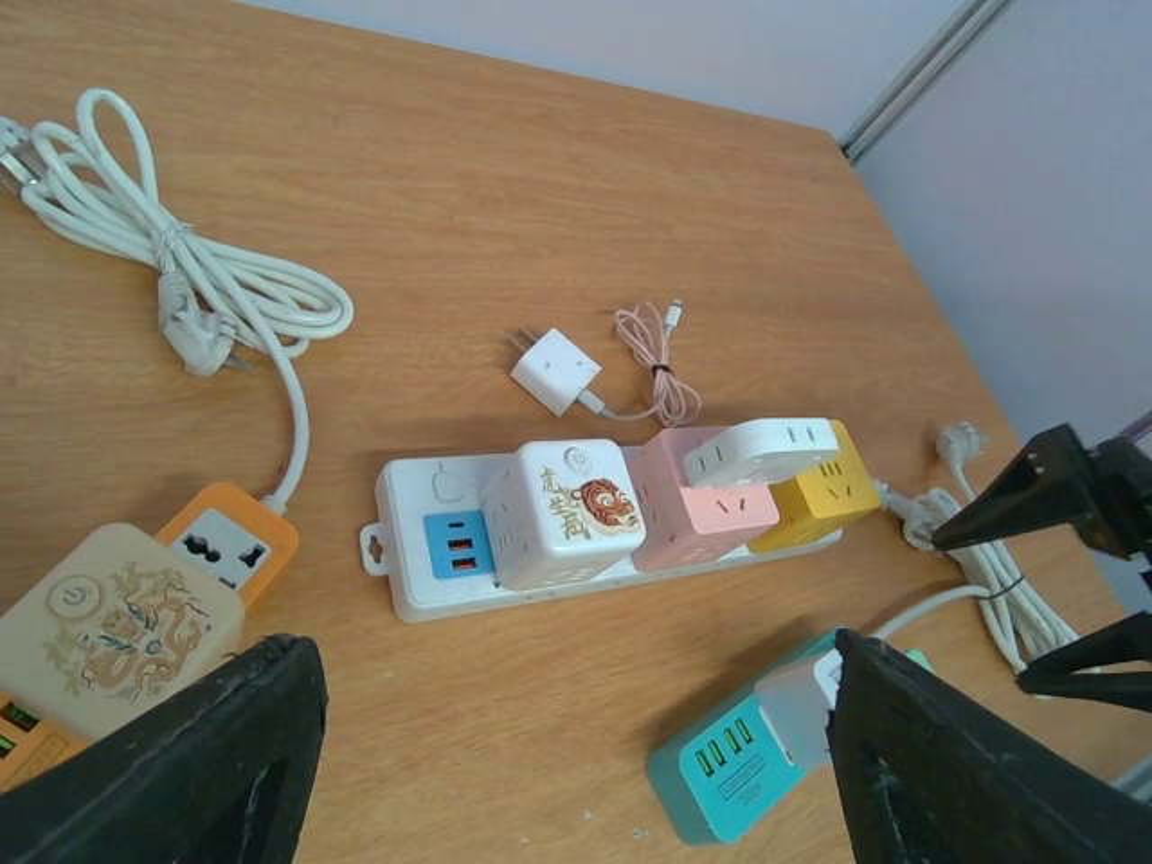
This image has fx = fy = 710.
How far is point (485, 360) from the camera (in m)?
0.452
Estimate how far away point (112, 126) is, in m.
0.418
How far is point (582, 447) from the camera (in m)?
0.338
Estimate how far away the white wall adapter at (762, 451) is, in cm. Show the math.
Actual span ≈ 7.1 cm
Edge pixels: (685, 462), (836, 441)
Apparent span = sqrt((836 - 685)^2 + (462 - 441)^2) = 152 px
Distance = focal length * actual span / apparent span = 710 * 7.1 / 152 = 33.2 cm
